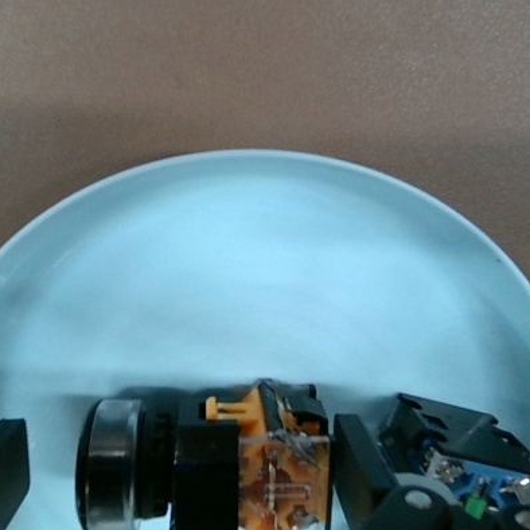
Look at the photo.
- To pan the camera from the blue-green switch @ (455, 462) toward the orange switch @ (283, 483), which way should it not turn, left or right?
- right
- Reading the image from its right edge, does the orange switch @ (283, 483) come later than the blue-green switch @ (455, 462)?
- yes
